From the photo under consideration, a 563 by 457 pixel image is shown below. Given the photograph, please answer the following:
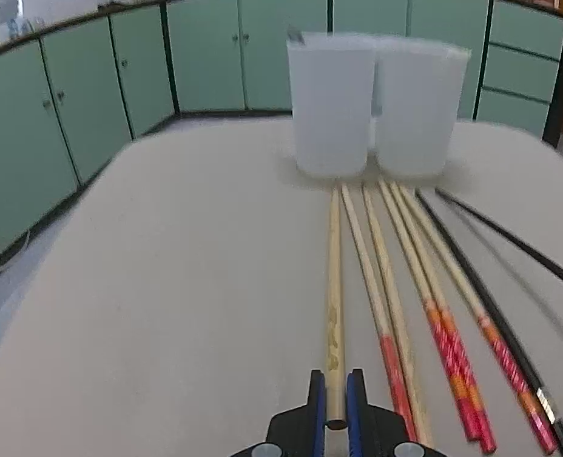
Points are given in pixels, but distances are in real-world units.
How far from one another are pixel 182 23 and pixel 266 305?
206.7 centimetres

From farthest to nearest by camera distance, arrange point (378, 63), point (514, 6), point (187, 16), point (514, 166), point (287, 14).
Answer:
point (187, 16) > point (287, 14) > point (514, 6) > point (514, 166) > point (378, 63)

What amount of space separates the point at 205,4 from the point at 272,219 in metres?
1.899

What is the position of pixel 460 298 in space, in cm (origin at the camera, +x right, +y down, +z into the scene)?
(10.8, 4.1, 20.4)

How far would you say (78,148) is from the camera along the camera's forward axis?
1.427m

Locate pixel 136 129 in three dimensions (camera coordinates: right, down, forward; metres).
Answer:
(-0.773, -0.540, 1.825)

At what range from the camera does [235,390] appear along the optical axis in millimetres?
169

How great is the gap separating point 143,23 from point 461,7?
61.06 inches

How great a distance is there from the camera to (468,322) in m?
0.188

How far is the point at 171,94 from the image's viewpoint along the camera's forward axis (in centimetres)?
207.2

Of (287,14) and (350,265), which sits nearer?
(350,265)

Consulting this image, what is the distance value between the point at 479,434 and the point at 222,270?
181 millimetres

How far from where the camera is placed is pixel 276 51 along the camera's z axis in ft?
5.764

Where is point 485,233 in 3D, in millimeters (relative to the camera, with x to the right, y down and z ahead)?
(154, 0, 253)

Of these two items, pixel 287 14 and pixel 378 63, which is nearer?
pixel 378 63

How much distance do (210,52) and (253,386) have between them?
2.030 metres

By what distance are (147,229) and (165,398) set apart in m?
0.157

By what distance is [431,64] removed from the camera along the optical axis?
0.849 feet

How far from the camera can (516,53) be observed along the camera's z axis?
1.322m

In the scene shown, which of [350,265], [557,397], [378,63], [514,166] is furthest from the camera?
[514,166]

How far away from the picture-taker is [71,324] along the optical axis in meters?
0.215

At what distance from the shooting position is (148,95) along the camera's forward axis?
6.099 feet

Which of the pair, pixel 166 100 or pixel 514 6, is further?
pixel 166 100
